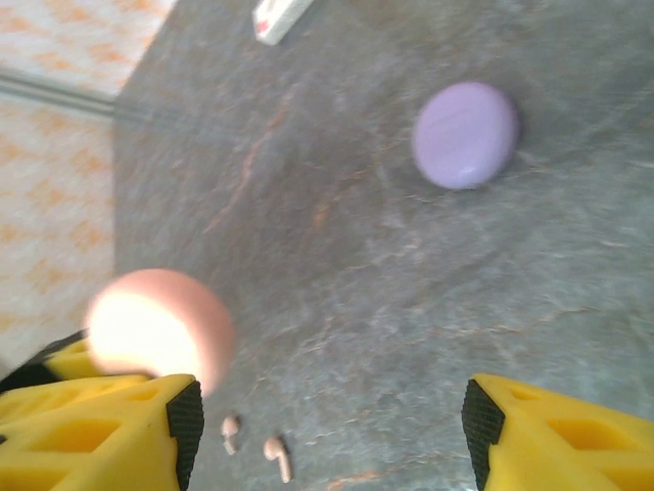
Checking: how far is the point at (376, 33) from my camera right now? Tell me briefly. 24.8 cm.
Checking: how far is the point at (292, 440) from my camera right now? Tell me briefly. 29.6 cm.
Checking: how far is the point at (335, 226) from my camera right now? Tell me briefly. 27.0 cm.
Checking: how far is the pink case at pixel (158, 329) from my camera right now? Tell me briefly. 12.3 cm.
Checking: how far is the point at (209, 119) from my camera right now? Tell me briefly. 42.0 cm.
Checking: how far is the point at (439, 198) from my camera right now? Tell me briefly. 21.0 cm.
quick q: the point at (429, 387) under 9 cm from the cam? no
